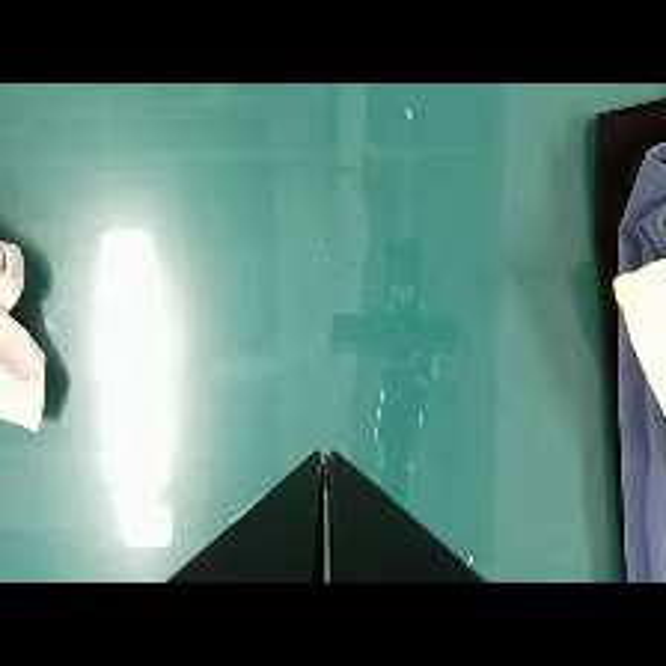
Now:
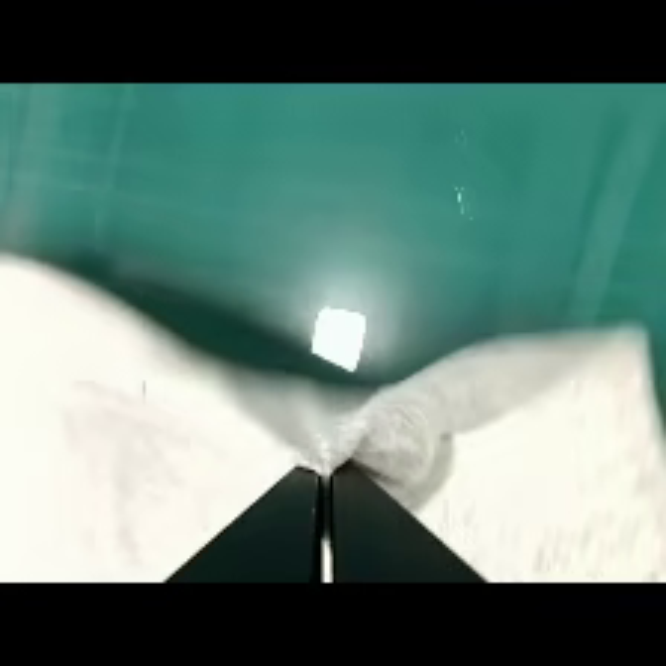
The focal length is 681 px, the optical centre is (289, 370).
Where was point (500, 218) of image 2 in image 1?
out of view
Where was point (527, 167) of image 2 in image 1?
out of view
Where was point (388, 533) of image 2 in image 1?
on the gripper
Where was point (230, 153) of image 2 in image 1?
out of view
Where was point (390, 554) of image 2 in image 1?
on the gripper
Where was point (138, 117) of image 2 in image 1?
out of view
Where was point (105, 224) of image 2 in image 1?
out of view
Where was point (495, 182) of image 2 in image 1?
out of view
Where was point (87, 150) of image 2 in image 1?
out of view
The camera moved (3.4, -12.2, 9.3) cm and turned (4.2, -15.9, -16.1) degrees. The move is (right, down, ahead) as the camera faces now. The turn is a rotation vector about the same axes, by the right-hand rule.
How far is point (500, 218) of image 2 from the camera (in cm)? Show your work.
In image 1: out of view, so can't triangulate
Depth by eye ~ 28.7 cm
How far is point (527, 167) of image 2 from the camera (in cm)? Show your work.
In image 1: out of view, so can't triangulate
Depth by eye ~ 28.4 cm
